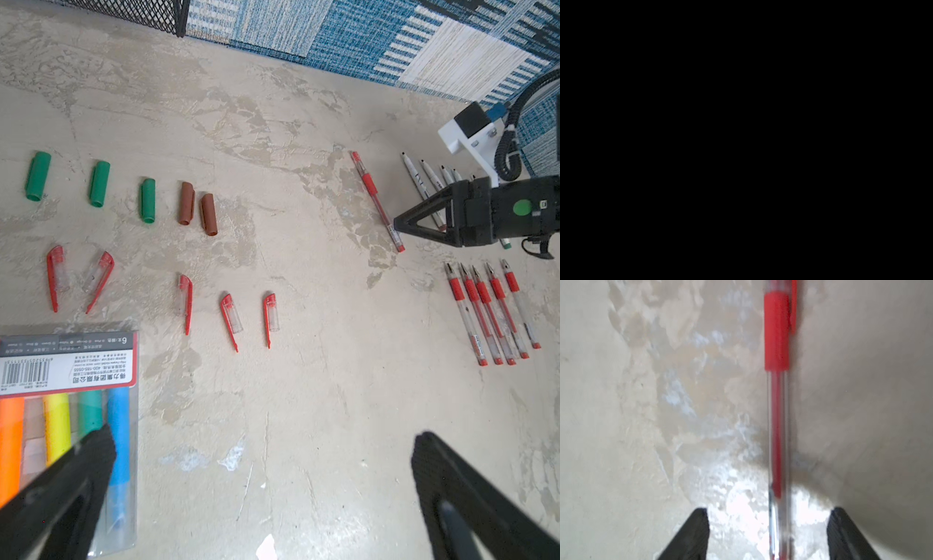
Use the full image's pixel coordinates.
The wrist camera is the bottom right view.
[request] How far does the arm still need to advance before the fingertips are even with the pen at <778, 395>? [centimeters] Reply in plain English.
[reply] Close to 3.5cm.
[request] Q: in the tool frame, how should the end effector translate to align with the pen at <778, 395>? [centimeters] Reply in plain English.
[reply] The move is 0.4cm to the right and 3.4cm up.
